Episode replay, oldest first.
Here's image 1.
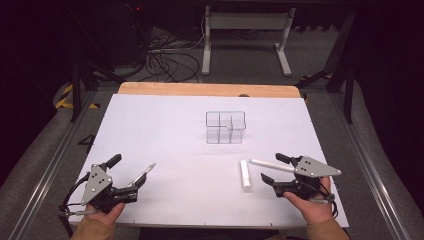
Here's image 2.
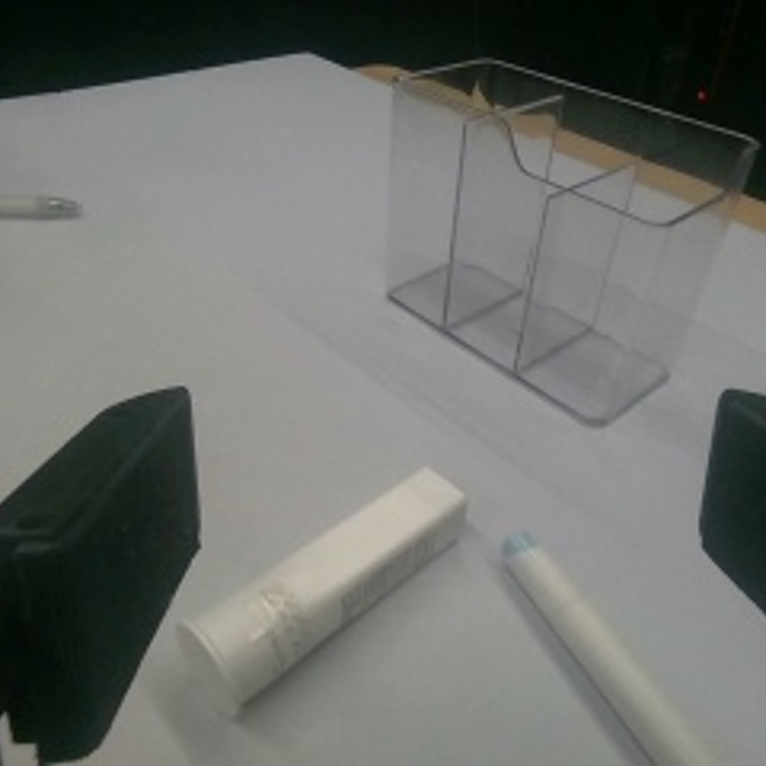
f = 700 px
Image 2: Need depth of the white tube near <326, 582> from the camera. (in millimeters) 183 millimetres
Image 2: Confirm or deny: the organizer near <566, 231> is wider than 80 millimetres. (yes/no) Yes
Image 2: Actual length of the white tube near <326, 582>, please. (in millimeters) 88 millimetres
